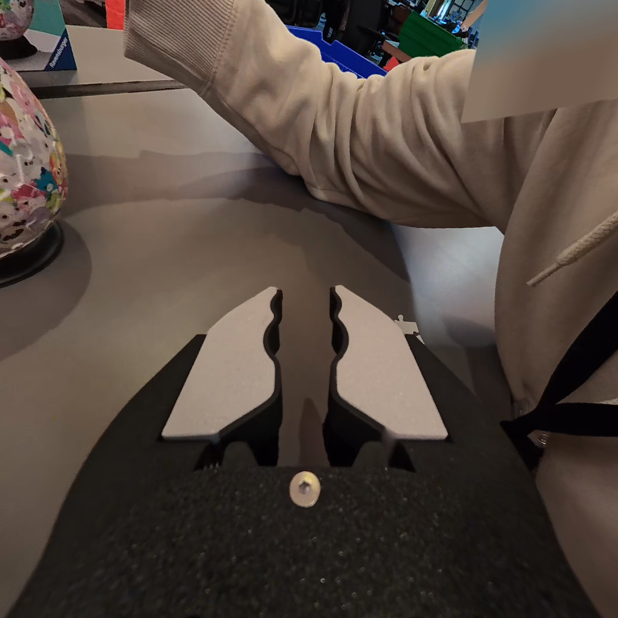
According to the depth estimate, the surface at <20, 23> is 257 mm from the camera.
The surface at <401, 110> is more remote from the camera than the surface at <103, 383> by 97 mm.
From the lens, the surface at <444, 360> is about 258 mm away.
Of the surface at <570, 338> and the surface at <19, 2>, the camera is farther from the surface at <19, 2>.
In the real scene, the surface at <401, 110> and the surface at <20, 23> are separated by 387 mm, point to point.
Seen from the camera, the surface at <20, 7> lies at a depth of 252 mm.
